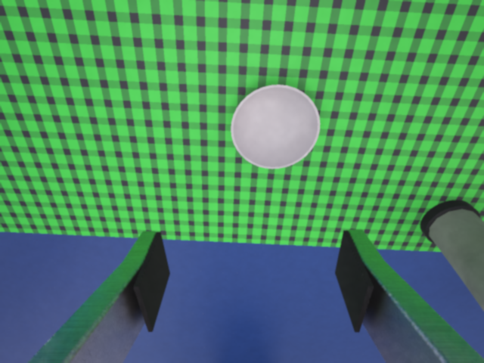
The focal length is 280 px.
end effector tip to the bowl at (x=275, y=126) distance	0.323 metres
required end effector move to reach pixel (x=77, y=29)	left 0.217 metres, then up 0.067 metres, then forward 0.315 metres
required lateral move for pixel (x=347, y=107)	right
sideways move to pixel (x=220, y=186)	left 0.047 metres
